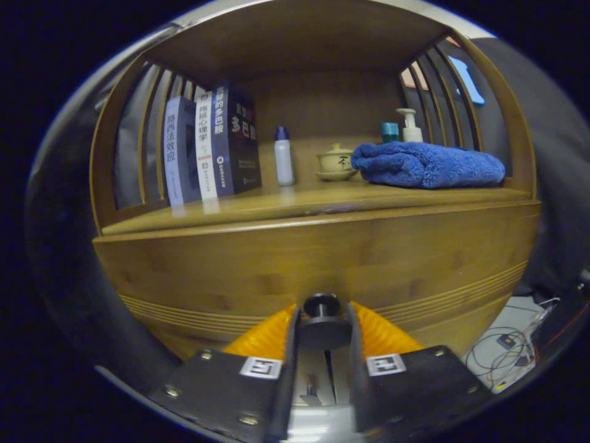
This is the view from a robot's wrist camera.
<question>how far between the pale lidded teacup at 336,162 and the white pump bottle at 412,126
Answer in centimetres.</question>
<answer>20.8</answer>
<question>How far away from the viewer does the folded blue towel at 427,165 sit? Answer in centimetres.</question>
<answer>14.5</answer>
<question>Does the camera see the spot at 399,184 from a shorter distance than the pale lidded teacup at 336,162?</question>
<answer>Yep.</answer>
<question>what is distance of the small white bottle at 283,157 to the camera
Answer in centimetres.</question>
<answer>37.3</answer>
<question>Between the small white bottle at 283,157 and the folded blue towel at 427,165, how far is it? Answer in centimetres.</question>
<answer>28.1</answer>
<question>I'd like the distance from the camera to the white pump bottle at 412,126. Answer in centimetres.</question>
<answer>33.6</answer>
<question>How distant is the spot at 348,120 from the spot at 273,100? Answer in centimetres.</question>
<answer>20.4</answer>
<question>is the spot at 257,348 behind the spot at 332,176 depth-wise</question>
<answer>Nope.</answer>
